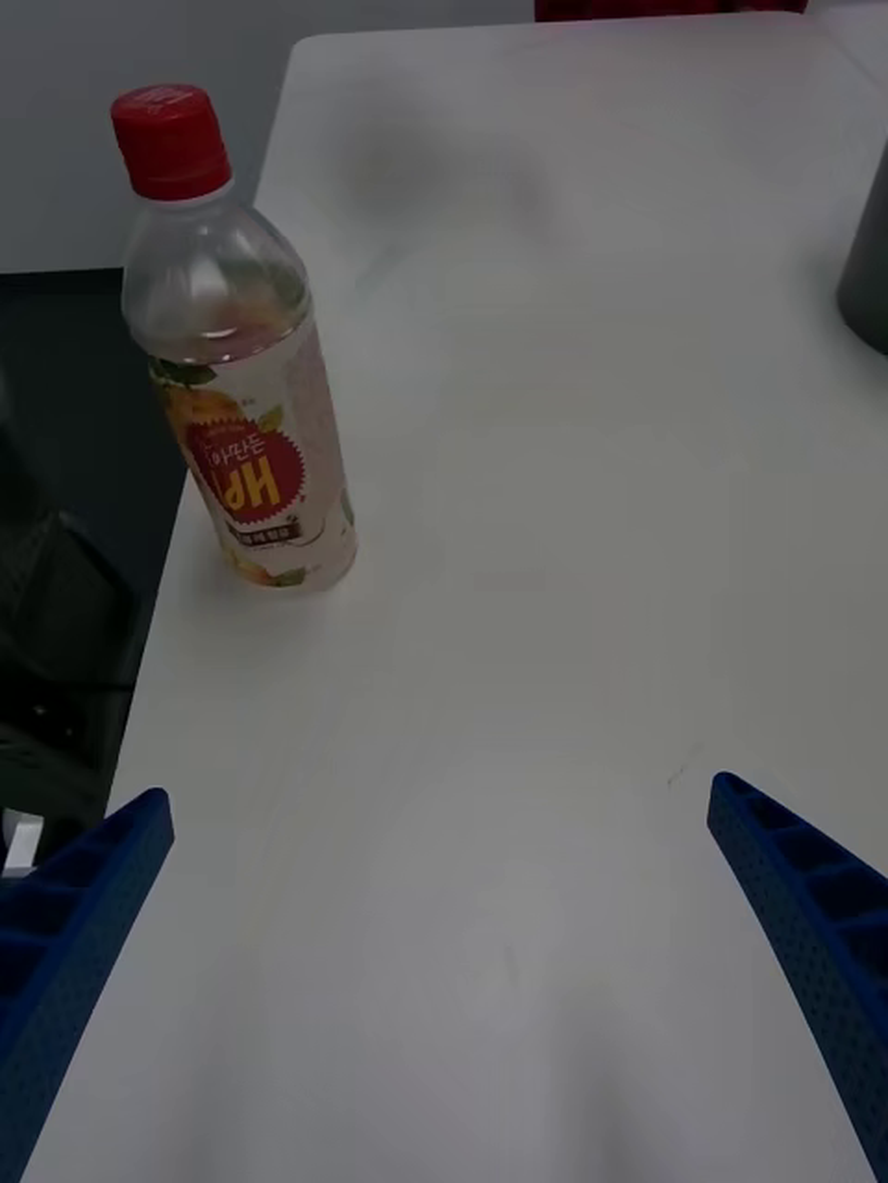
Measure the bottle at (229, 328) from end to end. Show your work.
Actual size ≈ 20.5 cm
Edges: (130, 94), (336, 581)
Size in the image = √((336 − 130)² + (581 − 94)²) = 529 px
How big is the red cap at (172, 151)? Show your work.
Actual size ≈ 3.4 cm
Edges: (154, 86), (186, 198)
Size in the image = √((186 − 154)² + (198 − 86)²) = 116 px
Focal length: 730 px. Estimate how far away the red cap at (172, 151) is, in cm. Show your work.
Depth = focal length × actual size ÷ size in the image = 730 × 3.4 ÷ 116 = 21.4 cm
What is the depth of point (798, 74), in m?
0.730
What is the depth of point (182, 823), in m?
0.284
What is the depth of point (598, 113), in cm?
68.7
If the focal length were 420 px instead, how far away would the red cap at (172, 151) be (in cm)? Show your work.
Depth = focal length × actual size ÷ size in the image = 420 × 3.4 ÷ 116 = 12.3 cm
